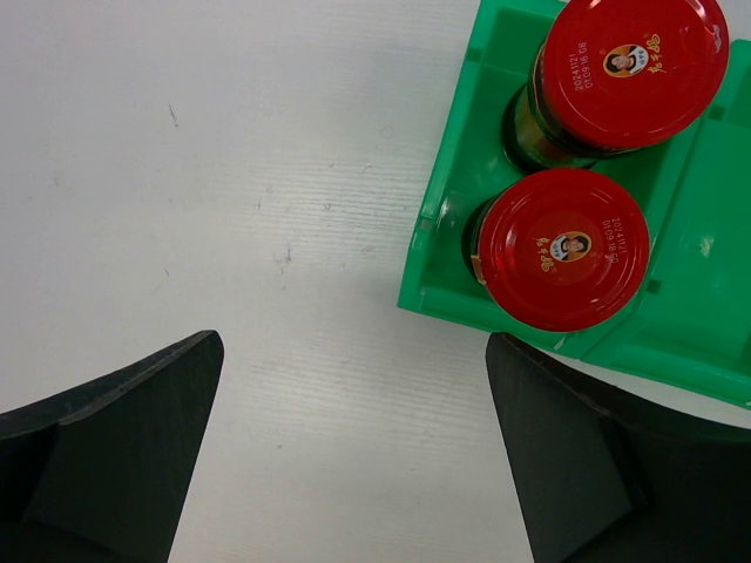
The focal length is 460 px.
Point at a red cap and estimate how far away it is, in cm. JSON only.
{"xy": [565, 237], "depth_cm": 18.0}
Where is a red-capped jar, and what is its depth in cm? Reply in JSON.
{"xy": [627, 73], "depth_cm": 17.1}
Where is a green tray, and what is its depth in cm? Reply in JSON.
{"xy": [682, 333], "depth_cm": 30.4}
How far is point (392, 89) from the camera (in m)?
0.314
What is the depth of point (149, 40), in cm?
33.0
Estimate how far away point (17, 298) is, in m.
0.365
